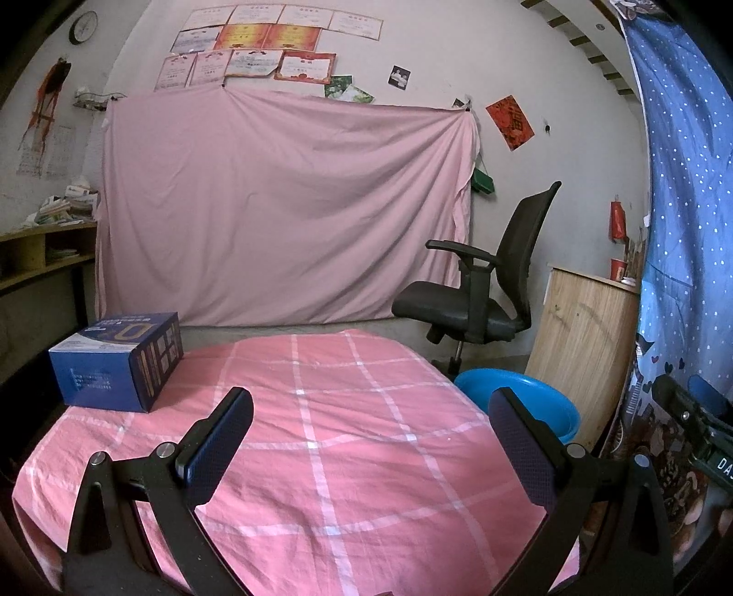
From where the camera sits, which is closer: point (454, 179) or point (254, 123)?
point (254, 123)

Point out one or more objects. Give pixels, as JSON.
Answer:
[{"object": "blue cardboard box", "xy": [117, 362]}]

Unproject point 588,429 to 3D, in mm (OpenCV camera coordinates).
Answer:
(670, 364, 596)

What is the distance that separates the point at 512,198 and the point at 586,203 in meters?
0.97

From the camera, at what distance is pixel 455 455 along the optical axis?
243mm

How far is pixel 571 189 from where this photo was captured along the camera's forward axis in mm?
1579

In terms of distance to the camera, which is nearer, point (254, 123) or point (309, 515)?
point (309, 515)

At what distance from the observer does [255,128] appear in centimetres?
98.0

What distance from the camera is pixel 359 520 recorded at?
16.9cm

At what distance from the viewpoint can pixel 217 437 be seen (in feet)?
0.23

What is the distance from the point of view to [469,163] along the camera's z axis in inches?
48.00

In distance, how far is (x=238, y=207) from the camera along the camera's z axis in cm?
106.1

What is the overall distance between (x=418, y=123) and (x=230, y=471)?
148.4 centimetres

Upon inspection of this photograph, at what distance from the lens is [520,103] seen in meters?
1.29

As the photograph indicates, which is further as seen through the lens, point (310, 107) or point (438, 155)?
point (438, 155)

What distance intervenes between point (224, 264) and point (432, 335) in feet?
3.03

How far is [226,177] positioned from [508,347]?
1917mm

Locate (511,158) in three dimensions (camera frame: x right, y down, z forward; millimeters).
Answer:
(874, -922, 1376)
